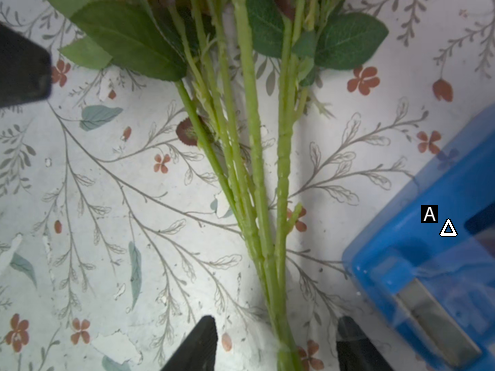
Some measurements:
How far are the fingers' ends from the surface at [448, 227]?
75mm

